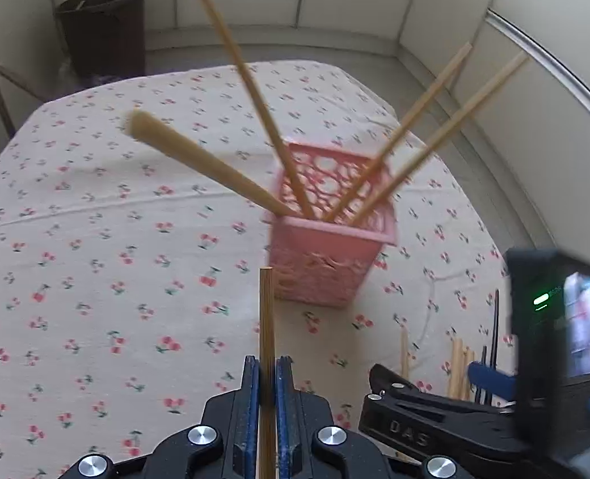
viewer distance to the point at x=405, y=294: 298 mm
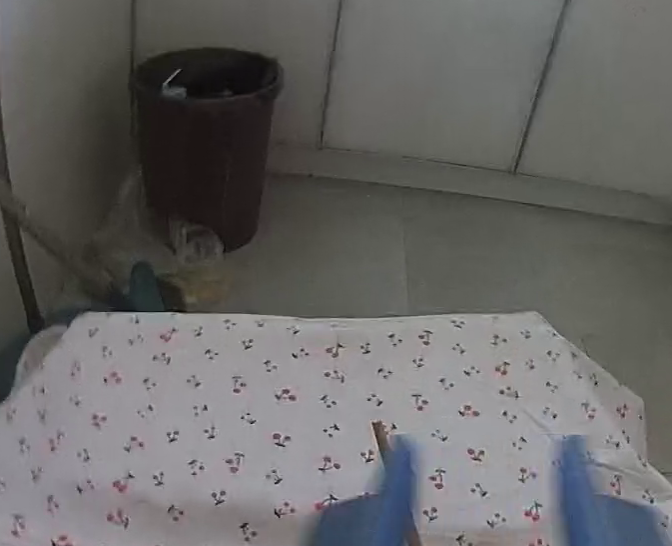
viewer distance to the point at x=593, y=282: 1119 mm
